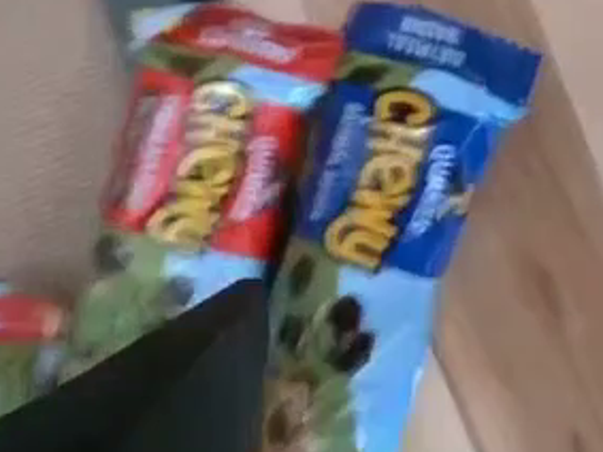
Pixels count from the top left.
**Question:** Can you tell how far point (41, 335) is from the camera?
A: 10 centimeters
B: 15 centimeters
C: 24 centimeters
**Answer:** B

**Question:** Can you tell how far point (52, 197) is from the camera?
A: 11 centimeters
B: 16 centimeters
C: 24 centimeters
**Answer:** B

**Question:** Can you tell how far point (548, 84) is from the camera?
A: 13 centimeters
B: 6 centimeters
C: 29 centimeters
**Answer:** A

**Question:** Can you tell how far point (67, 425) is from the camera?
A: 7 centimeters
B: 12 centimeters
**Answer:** A

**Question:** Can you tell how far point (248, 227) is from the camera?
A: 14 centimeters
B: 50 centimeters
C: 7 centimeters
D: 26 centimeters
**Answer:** A

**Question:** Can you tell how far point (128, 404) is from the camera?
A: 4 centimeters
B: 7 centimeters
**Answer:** B

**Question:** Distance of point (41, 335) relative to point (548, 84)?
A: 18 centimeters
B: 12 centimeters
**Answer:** B

